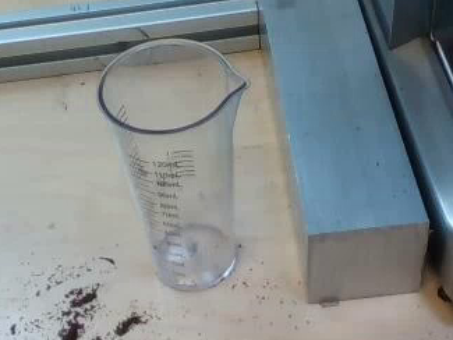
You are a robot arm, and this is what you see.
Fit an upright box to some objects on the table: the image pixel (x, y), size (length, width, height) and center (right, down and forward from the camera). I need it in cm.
- clear plastic measuring cup: [170, 105], [5.2, 5.0, 11.3], [-1.7, 0.6, 36.4] cm

